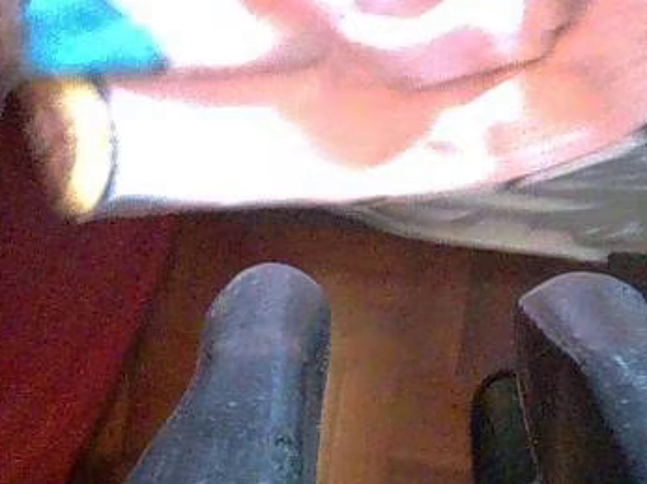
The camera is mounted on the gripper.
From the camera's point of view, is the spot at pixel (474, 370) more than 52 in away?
nope
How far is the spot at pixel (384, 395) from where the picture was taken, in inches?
26.7
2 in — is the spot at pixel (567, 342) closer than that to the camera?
nope
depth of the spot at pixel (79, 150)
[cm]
27.6
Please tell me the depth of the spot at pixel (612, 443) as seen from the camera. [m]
0.066
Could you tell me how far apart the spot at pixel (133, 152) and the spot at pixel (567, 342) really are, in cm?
22.7
